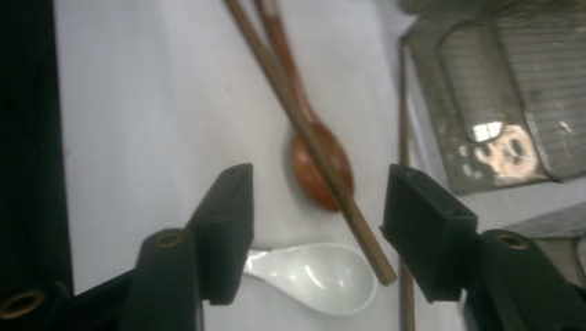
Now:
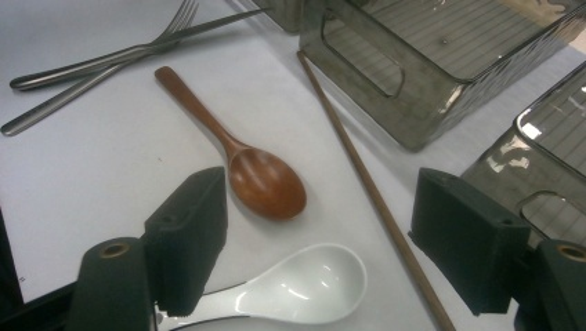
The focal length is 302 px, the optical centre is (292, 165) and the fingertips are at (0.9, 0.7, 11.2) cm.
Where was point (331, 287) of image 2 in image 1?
[344, 288]
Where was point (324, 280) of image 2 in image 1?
[342, 280]
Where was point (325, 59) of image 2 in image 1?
[426, 59]
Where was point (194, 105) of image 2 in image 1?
[280, 47]
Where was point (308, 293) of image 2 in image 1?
[325, 283]
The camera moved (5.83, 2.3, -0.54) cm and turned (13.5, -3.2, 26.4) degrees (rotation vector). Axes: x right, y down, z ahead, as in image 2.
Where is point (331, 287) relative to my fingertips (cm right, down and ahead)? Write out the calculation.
Same point in image 1: (344, 288)
Lens distortion: small
Corrected for the turn = (344, 288) rotated by (-13.5, 3.2, -26.4) degrees = (443, 334)
Disparity in x = 443 - 331 = 112 px
Pixels from centre = 443 - 292 = 151 px
Depth = (focal length × move right - pixels from centre × move ahead) / disparity = (302 × 5.83 - 151 × (-0.54)) / 112 = (1760.66 - (-81.54)) / 112 = 1842.2 / 112 = 16.4 cm
Right of the camera = (x - centre x) × depth / focal length = (331 - 292) × 16.4 / 302 = 2.1 cm
Down from the camera = (y - centre y) × depth / focal length = (287 - 165) × 16.4 / 302 = 6.6 cm
From the fingertips = (right, down, depth) - fingertips = (2.1, 6.6, 16.4) - (0.9, 0.7, 11.2) = (1.2, 5.9, 5.2) cm
Between the fingers? no
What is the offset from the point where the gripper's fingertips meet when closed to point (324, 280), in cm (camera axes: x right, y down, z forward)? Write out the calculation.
Same point in image 1: (342, 280)
Lens distortion: small
Corrected for the turn = (342, 280) rotated by (-13.5, 3.2, -26.4) degrees = (436, 326)
Disparity in x = 436 - 324 = 112 px
Pixels from centre = 436 - 292 = 144 px
Depth = (focal length × move right - pixels from centre × move ahead) / disparity = (302 × 5.83 - 144 × (-0.54)) / 112 = (1760.66 - (-77.76)) / 112 = 1838.42 / 112 = 16.4 cm
Right of the camera = (x - centre x) × depth / focal length = (324 - 292) × 16.4 / 302 = 1.7 cm
Down from the camera = (y - centre y) × depth / focal length = (280 - 165) × 16.4 / 302 = 6.2 cm
From the fingertips = (right, down, depth) - fingertips = (1.7, 6.2, 16.4) - (0.9, 0.7, 11.2) = (0.8, 5.5, 5.2) cm
Between the fingers? no
